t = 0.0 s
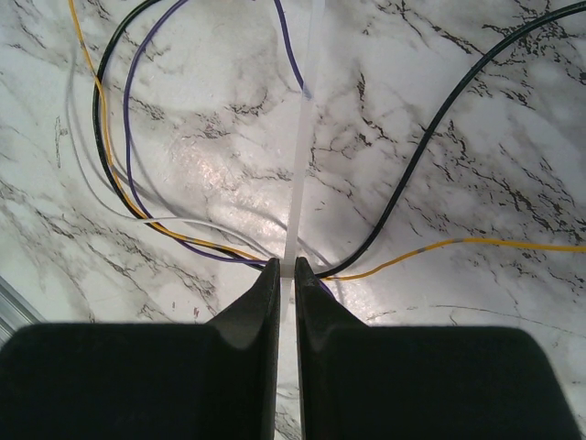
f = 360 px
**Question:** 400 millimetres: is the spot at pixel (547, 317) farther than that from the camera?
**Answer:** No

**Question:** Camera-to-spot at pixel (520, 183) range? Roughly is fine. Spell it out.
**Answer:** One hundred thirty-seven millimetres

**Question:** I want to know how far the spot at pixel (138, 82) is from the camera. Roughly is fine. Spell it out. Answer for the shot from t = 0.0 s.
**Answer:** One hundred seventy-two millimetres

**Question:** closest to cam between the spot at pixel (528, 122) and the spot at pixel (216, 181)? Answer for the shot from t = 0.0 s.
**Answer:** The spot at pixel (528, 122)

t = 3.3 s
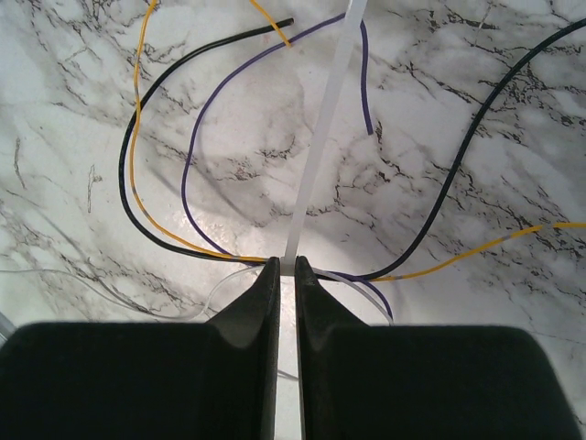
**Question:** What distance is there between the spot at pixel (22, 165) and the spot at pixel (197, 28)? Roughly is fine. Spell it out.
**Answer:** One hundred forty-one millimetres

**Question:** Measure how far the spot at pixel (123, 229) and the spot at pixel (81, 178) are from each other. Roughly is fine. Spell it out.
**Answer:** Forty millimetres

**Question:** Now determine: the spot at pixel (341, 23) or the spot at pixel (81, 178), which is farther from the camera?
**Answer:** The spot at pixel (81, 178)

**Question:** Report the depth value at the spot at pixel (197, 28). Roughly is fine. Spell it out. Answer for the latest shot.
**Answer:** One hundred eighty millimetres

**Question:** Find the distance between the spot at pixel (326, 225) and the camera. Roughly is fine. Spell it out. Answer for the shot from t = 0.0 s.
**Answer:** One hundred sixty-six millimetres

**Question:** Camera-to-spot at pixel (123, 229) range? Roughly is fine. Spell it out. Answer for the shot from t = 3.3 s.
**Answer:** Two hundred ten millimetres

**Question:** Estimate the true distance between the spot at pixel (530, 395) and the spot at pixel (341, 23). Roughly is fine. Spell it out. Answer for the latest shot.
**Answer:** One hundred seventy millimetres

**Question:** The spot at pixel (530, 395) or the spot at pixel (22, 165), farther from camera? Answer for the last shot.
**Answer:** The spot at pixel (22, 165)

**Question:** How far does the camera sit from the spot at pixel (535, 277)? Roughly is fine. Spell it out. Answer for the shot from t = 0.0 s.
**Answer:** One hundred forty-six millimetres

